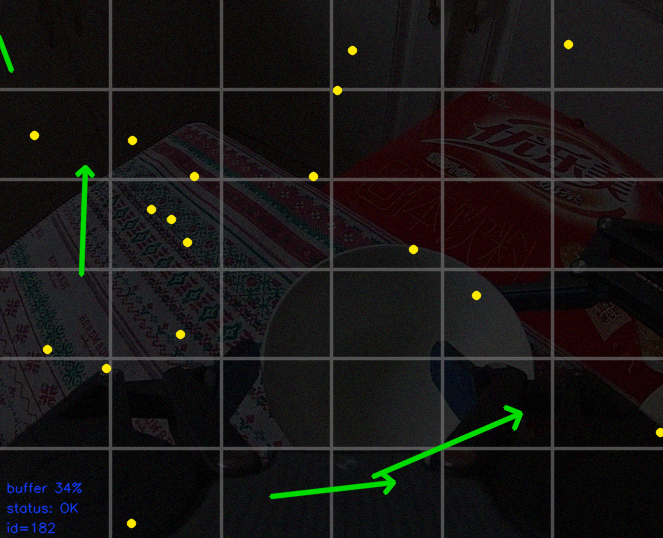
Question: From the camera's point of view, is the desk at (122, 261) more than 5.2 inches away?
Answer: yes

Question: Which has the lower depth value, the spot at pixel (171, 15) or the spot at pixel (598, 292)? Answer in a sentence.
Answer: The spot at pixel (598, 292) is the nearer one.

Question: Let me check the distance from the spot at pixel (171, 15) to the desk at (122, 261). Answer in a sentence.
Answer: I get 31.0 inches.

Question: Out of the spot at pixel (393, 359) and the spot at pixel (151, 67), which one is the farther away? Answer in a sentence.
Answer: That would be the spot at pixel (151, 67).

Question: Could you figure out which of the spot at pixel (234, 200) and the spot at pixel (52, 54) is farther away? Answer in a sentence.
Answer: I'd go with the spot at pixel (52, 54).

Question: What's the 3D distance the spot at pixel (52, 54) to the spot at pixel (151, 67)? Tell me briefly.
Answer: About 10.6 inches apart.

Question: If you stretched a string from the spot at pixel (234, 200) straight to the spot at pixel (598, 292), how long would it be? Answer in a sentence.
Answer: It comes to 9.2 inches.

